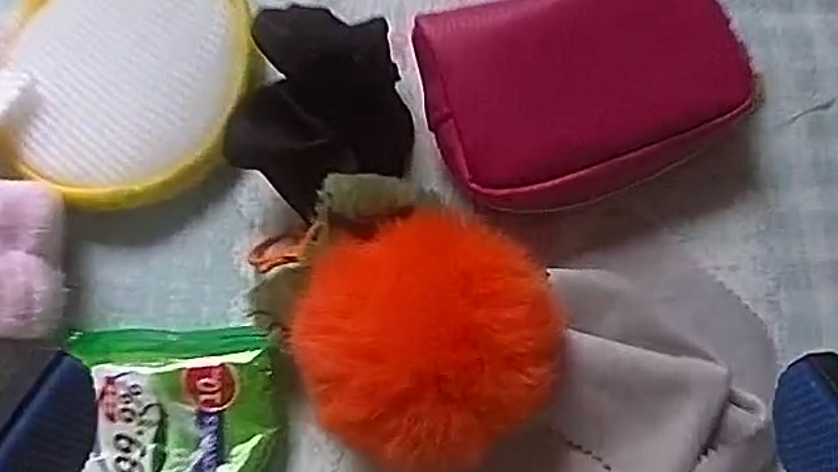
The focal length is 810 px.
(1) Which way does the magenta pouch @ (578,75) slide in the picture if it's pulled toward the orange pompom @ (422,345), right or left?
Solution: left
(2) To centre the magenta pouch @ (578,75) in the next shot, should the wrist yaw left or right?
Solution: right
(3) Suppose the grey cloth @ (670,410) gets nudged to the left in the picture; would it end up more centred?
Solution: yes
